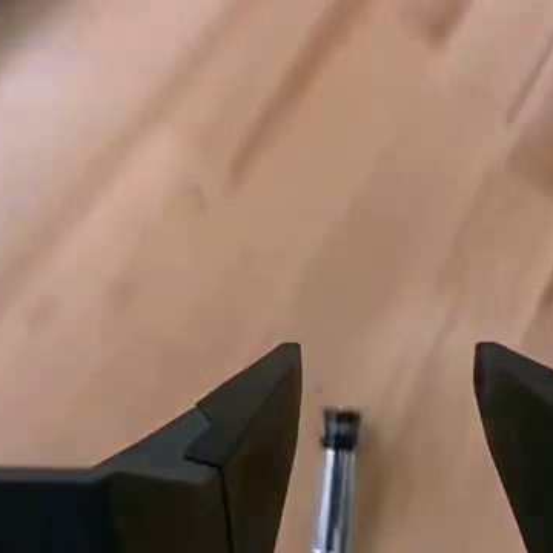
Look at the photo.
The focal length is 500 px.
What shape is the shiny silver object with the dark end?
It is long, thin and roughly cylindrical, like a rod.
The gripper should point straight at the spot at pixel (x=335, y=476). How far must it move in each in-plane direction, in centimeters? Use signs: + is left and up.
[+1.6, -7.1]
Tell me the distance from the camera to the spot at pixel (x=335, y=476). In centimeters, please.
17.8
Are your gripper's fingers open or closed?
They are open, with a wide gap between them.
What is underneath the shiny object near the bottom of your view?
A light brown surface with a wood-grain look is underneath it.
